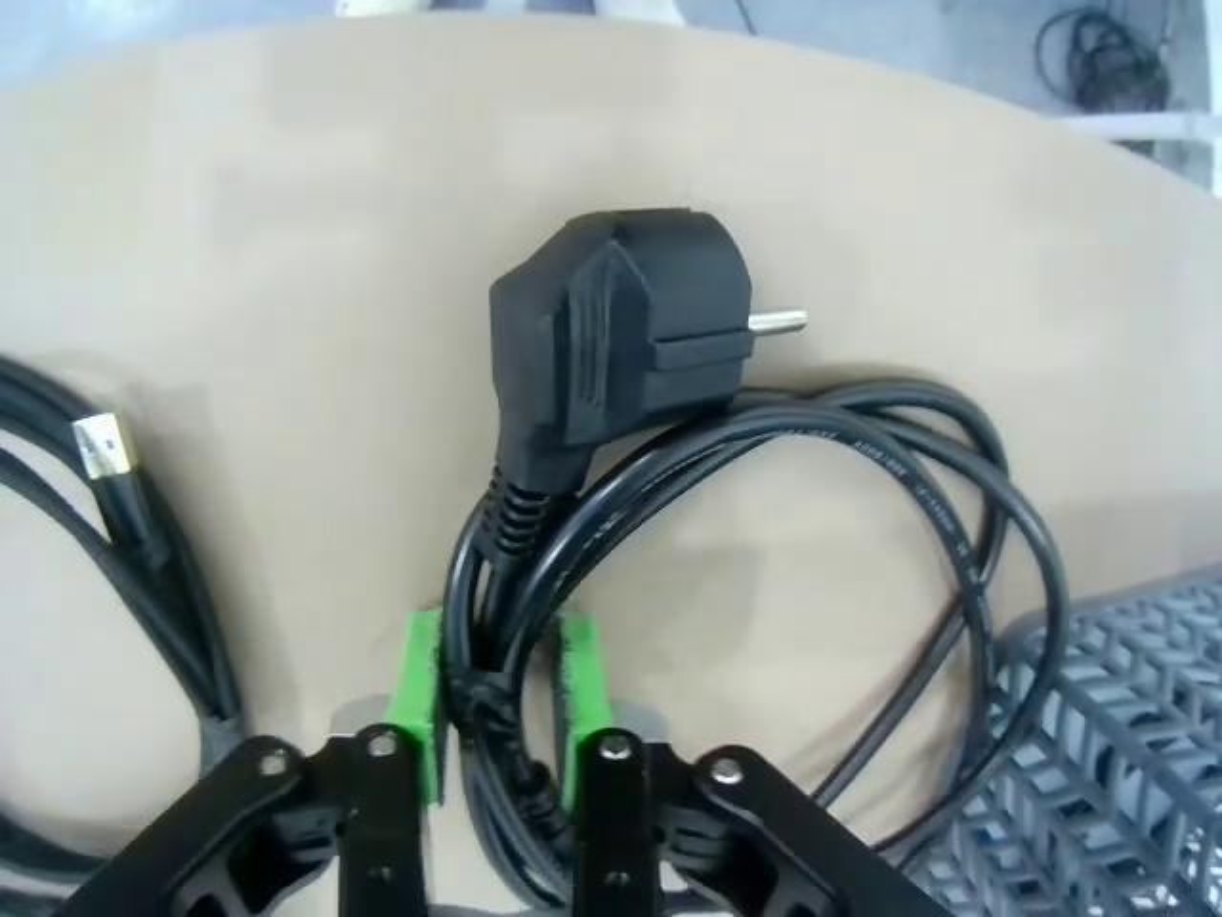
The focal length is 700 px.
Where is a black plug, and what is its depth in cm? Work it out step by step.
Position in the image: (611, 352)
Opposite edges: (522, 264), (642, 426)
Size in pixels = sqrt((642 - 522)^2 + (426 - 264)^2) = 202 px
Actual size ≈ 3.3 cm
Distance = focal length * actual size / size in pixels = 700 * 3.3 / 202 = 11.4 cm
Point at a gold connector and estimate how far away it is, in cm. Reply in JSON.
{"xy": [107, 449], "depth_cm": 11.1}
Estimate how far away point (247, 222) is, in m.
0.11
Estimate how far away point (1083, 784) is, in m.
0.14
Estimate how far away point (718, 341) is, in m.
0.11
